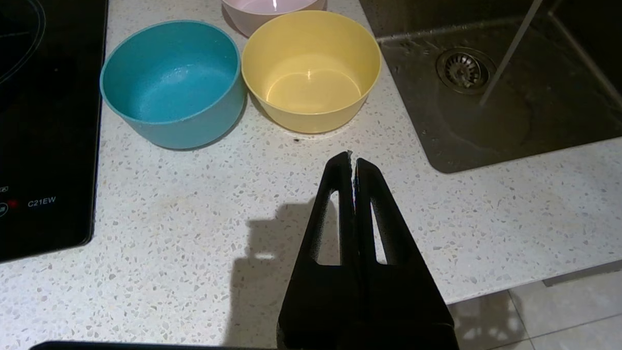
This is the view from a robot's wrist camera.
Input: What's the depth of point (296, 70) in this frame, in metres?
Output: 0.341 metres
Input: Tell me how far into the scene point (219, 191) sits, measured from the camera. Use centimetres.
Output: 29.0 centimetres
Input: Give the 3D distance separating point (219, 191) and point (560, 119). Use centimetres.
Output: 33.3 centimetres
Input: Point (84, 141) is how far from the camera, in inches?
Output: 12.4 inches
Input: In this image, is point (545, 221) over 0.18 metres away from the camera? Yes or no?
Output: yes
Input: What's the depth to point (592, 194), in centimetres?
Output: 28.2 centimetres
